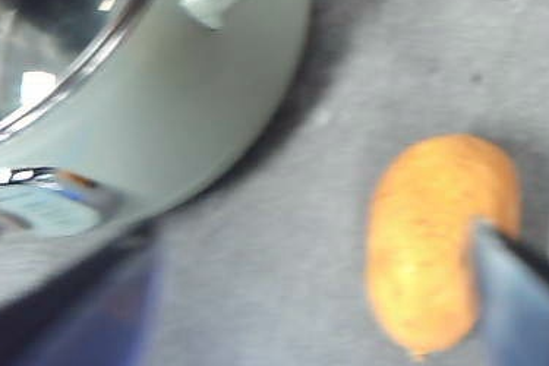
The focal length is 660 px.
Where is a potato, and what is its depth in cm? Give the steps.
Pixel: (448, 182)
Edges: (386, 333), (482, 139)
Apparent size = √((482 - 386)² + (333 - 139)²) = 216 px
True size ≈ 9.2 cm
Depth = focal length × true size / apparent size = 660 × 9.2 / 216 = 28.1 cm
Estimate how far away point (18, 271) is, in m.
0.425
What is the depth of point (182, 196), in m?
0.355
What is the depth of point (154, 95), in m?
0.294
